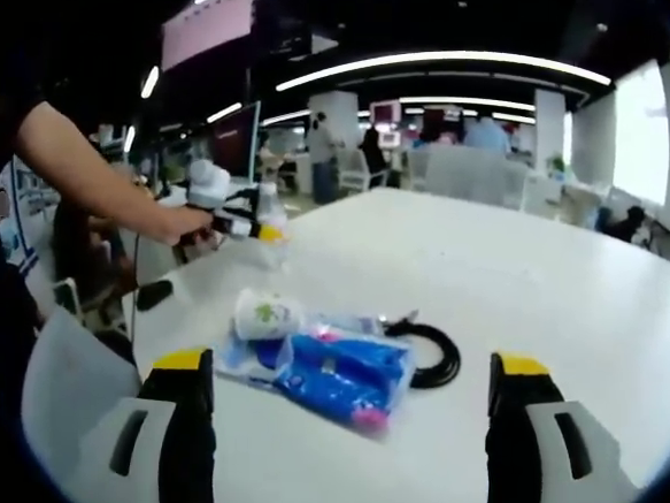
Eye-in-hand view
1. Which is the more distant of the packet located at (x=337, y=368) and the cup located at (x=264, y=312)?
the cup
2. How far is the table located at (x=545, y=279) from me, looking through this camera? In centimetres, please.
37.6 cm
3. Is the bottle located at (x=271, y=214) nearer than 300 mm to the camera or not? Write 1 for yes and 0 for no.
0
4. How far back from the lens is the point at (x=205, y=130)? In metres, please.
4.401 m
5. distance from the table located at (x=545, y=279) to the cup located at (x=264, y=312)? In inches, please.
21.4 in
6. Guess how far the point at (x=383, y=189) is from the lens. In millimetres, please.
1162 mm
